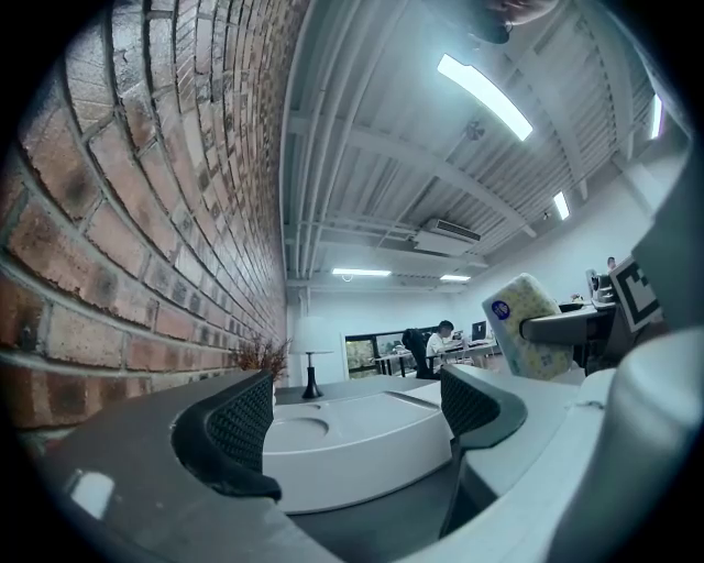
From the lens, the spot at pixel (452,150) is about 1.52 m away.
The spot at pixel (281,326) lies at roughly 2.31 m from the camera.
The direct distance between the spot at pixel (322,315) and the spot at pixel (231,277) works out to 3.63 m.
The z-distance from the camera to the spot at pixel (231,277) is 0.52 m.
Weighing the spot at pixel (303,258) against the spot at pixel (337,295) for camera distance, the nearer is the spot at pixel (303,258).
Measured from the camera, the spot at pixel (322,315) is 4.04 m away.
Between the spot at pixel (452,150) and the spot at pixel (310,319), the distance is 2.39 m.
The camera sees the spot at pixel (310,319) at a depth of 0.76 m.
